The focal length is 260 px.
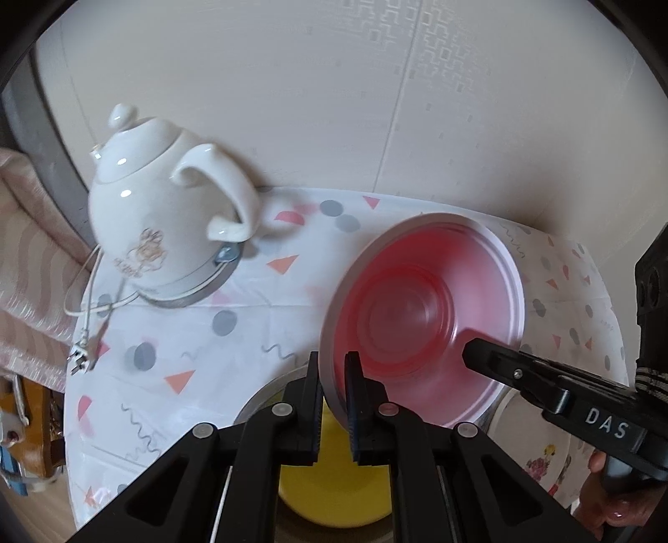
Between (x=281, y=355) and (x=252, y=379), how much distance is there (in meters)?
0.035

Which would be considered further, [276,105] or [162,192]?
[276,105]

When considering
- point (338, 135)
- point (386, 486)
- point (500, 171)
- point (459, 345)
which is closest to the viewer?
point (459, 345)

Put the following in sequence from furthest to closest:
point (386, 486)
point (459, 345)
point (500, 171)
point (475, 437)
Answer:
point (500, 171), point (386, 486), point (459, 345), point (475, 437)

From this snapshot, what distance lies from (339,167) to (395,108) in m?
0.108

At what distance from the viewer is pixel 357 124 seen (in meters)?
0.254

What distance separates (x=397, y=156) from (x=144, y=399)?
409mm

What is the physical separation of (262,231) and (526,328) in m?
0.364

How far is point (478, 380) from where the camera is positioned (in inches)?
4.91

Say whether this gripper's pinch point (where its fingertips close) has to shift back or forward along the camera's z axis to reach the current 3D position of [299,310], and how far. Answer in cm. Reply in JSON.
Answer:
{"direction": "forward", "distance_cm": 11.9}

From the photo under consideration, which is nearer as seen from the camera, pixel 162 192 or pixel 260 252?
pixel 162 192

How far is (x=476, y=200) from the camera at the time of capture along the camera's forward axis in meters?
0.364

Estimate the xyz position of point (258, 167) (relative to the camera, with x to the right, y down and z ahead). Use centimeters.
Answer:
(-9.5, -15.8, 29.6)

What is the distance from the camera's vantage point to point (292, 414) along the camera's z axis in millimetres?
74

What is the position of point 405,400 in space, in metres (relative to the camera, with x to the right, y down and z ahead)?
(0.044, 0.066, 0.139)

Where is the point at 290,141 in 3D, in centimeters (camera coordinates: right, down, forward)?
(-4.9, -17.8, 26.7)

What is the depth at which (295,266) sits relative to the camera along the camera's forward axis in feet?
0.894

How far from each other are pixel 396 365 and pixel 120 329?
28.5 cm

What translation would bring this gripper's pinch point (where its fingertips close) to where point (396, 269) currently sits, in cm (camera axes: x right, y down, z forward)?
(3.6, -4.6, 0.9)

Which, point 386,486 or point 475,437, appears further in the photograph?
point 386,486

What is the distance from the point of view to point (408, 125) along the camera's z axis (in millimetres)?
254

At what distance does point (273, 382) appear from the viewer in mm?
169

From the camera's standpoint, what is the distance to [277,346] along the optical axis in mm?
230

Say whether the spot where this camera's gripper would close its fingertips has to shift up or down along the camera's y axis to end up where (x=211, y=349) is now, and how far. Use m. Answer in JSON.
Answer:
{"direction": "down", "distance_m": 0.022}

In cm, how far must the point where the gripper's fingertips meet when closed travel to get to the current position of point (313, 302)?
12.8

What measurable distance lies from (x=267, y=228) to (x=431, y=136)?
9.42 inches

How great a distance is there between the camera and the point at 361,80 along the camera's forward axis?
0.203 metres
